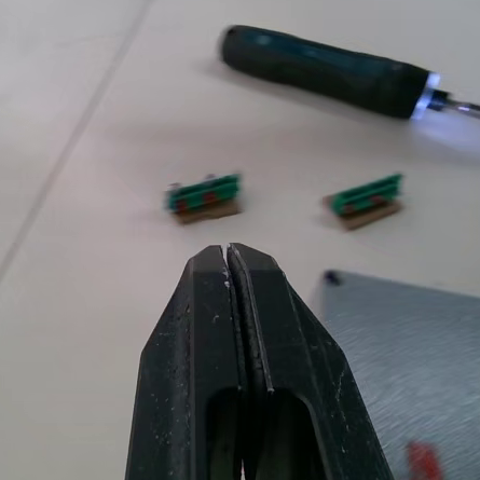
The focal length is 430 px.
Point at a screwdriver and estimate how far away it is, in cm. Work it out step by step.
Location: (384, 85)
Endpoints: (365, 108), (378, 57)
Size in pixels = √((378 − 365)² + (108 − 57)²) = 53 px
Real size ≈ 3.8 cm
Depth = focal length × real size ÷ size in pixels = 430 × 3.8 ÷ 53 = 30.8 cm
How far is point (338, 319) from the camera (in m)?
0.156
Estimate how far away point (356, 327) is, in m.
0.154
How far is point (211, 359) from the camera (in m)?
0.061
